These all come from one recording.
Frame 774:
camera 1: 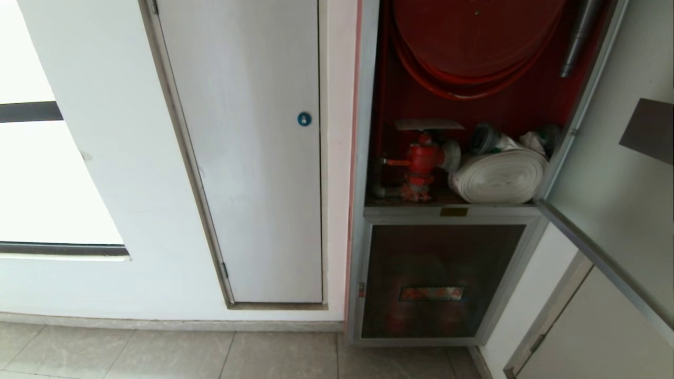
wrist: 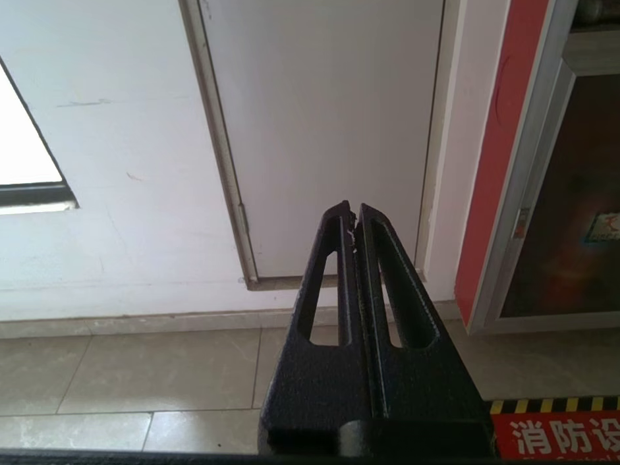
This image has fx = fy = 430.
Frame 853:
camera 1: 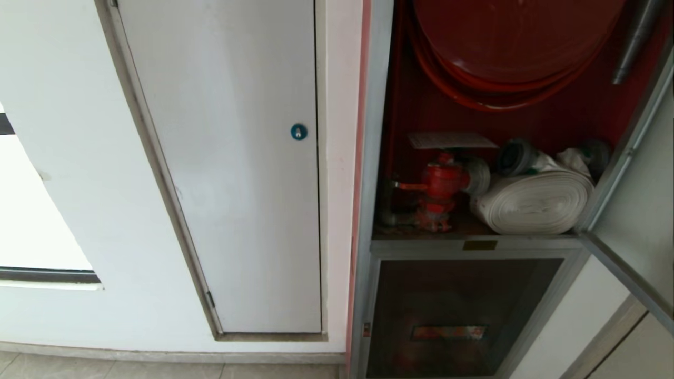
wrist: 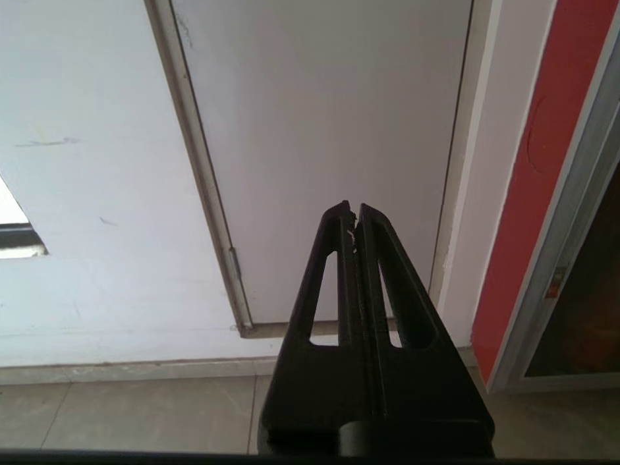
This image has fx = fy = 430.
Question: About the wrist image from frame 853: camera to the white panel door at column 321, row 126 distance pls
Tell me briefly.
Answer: The white panel door at column 321, row 126 lies at roughly 0.88 metres from the camera.

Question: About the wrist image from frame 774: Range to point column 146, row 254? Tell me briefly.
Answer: Point column 146, row 254 appears at a camera distance of 1.34 metres.

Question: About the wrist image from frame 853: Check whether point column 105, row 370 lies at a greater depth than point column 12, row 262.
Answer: Yes.

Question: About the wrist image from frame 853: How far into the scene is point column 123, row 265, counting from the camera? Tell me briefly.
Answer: The camera sees point column 123, row 265 at a depth of 1.10 metres.

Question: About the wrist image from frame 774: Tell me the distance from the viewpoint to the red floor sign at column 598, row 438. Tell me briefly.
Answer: The camera is separated from the red floor sign at column 598, row 438 by 1.13 metres.

